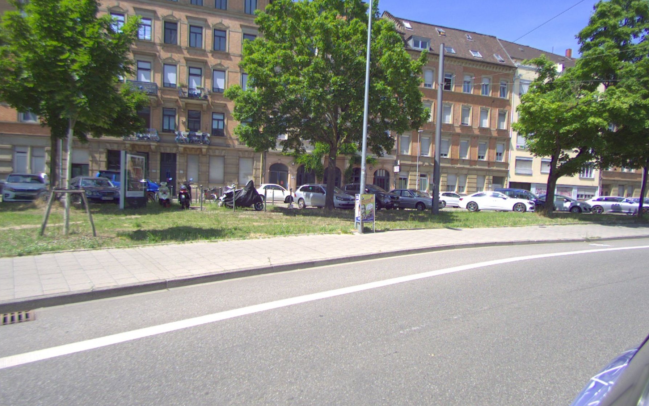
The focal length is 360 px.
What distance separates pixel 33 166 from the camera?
2681 cm

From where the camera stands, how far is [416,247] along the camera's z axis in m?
9.60

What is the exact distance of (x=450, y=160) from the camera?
123 feet

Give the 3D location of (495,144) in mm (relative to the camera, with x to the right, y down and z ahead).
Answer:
(18379, -6062, 39232)

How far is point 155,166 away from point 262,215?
18335mm

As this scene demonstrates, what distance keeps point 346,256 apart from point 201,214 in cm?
839

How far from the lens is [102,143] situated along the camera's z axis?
2792 cm

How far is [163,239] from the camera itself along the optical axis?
8874mm

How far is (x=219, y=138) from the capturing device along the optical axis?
30.6 m

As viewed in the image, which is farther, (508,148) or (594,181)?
(594,181)

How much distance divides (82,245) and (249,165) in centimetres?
2447

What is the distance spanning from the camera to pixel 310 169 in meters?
38.8

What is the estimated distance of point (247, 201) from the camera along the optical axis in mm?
16679

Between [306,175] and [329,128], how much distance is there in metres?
18.0

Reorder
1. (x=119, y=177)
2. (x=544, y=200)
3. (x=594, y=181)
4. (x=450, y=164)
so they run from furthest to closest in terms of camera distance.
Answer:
(x=594, y=181), (x=450, y=164), (x=544, y=200), (x=119, y=177)

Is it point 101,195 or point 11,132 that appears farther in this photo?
point 11,132

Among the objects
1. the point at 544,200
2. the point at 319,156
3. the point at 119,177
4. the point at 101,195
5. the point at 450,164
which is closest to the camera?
the point at 119,177

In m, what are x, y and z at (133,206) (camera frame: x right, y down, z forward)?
(-8.17, 0.15, 15.09)

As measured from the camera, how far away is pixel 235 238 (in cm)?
936

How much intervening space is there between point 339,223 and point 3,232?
10.1 m

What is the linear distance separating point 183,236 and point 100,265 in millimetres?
2922

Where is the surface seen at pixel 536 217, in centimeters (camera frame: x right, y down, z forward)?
(1157, 75, 1996)

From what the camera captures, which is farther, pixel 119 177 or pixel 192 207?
pixel 192 207
